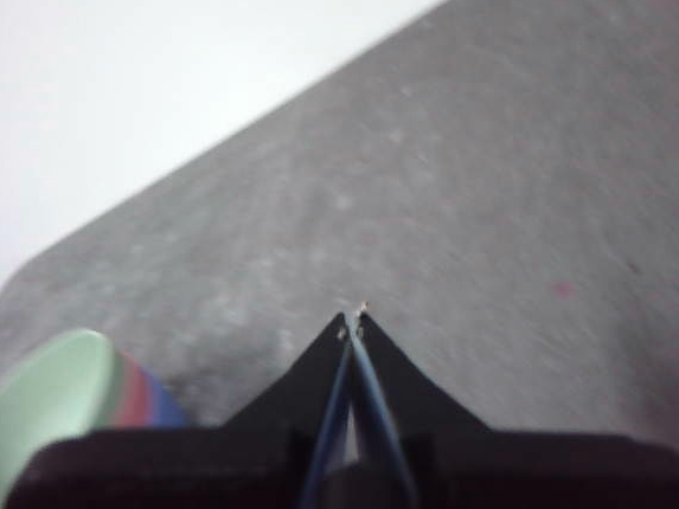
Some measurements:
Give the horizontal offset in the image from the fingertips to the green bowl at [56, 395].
Best guess: 195mm left.
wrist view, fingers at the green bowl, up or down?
Go down to aim at the green bowl.
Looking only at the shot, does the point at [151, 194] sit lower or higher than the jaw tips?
The point at [151, 194] is higher in the shot.
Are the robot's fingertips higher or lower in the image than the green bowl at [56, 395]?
In the image, the robot's fingertips appear higher than the green bowl at [56, 395].
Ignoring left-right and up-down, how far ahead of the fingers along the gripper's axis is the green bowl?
175mm from the fingertips.
